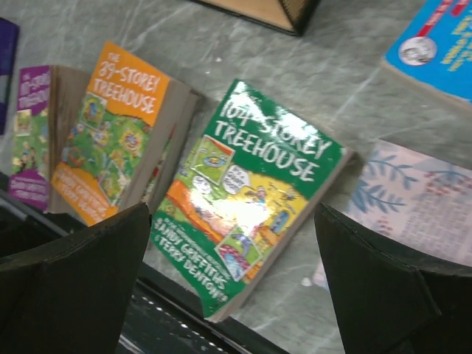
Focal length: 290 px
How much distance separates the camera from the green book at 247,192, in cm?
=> 27
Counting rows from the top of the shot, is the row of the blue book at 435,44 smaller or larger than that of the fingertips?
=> smaller
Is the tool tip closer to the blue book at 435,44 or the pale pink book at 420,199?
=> pale pink book
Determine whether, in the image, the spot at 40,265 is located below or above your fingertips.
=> below
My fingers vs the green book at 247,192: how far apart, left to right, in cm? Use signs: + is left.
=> -1
